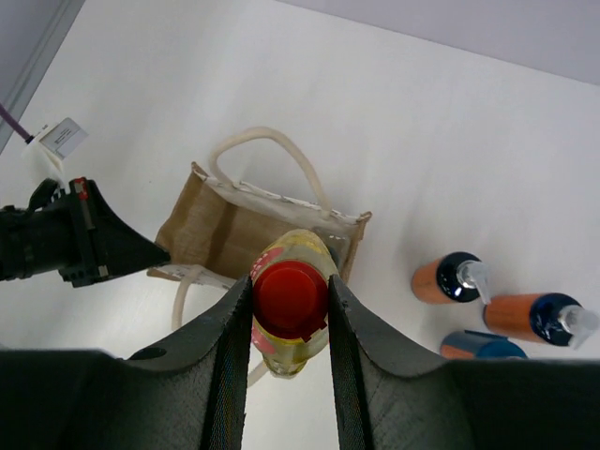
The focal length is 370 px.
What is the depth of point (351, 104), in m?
0.593
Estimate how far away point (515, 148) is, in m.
0.558
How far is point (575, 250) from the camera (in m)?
0.520
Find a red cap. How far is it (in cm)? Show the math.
Location: (291, 290)
Opposite edges: (290, 261), (290, 338)
Apparent span = 338 - 261 = 77 px
True span ≈ 2.7 cm
Distance from the camera = focal length * true span / apparent span = 370 * 2.7 / 77 = 13.0 cm
